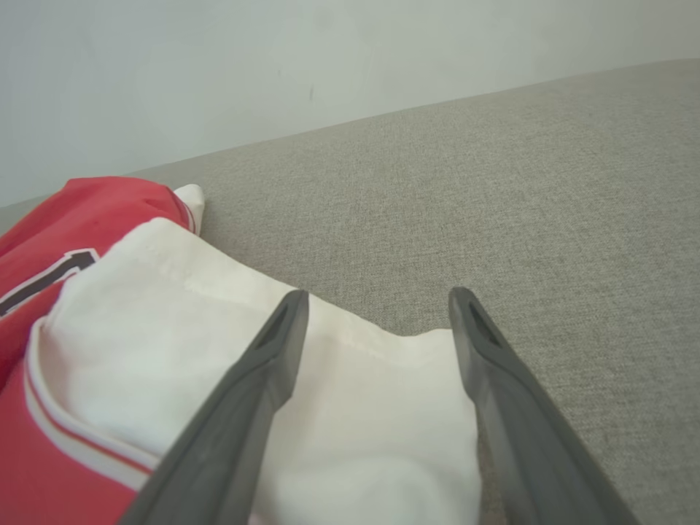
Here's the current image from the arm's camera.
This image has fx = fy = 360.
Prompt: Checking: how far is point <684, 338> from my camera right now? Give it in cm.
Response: 10.7

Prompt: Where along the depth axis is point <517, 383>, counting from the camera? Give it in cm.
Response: 7.0

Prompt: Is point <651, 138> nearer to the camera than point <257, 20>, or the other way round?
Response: point <651, 138>

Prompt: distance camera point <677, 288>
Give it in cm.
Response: 12.1

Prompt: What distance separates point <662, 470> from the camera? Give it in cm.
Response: 8.4

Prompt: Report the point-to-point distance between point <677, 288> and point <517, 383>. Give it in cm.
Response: 10.6

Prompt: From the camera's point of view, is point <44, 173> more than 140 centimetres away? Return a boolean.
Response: False

